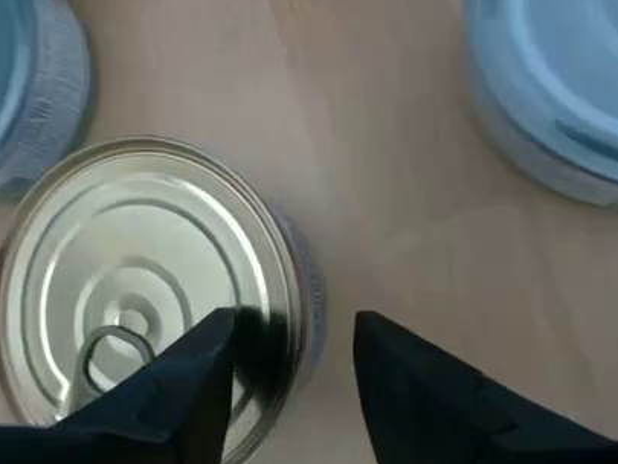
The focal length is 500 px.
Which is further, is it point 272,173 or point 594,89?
point 272,173

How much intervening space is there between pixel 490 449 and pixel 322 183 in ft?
0.305

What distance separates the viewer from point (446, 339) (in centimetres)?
13.2

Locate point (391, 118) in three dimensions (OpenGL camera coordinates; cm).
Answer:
(2.2, 3.1, -13.9)

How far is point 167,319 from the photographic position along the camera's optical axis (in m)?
0.106

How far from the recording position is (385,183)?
13.8 cm

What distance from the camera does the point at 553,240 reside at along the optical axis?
0.422ft

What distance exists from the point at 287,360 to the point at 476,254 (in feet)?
0.199

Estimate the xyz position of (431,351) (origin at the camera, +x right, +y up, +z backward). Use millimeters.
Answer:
(20, -20, -86)

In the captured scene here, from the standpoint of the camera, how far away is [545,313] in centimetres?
12.8

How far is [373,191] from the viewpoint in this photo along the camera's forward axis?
13.8 cm

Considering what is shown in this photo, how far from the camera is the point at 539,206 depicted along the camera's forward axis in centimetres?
13.0

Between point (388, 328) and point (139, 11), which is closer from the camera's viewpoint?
point (388, 328)

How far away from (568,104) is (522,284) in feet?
0.151

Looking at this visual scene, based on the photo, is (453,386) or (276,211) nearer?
(453,386)

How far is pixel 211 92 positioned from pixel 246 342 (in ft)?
0.277

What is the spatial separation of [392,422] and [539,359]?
0.194 ft

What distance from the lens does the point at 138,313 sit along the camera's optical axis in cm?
10.8

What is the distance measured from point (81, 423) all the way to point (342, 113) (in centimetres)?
10.8

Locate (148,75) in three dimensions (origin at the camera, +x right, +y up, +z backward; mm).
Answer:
(-52, 51, -156)

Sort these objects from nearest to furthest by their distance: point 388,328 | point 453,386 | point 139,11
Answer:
point 453,386 < point 388,328 < point 139,11

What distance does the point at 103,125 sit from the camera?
15.8cm

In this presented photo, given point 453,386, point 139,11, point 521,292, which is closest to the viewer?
point 453,386
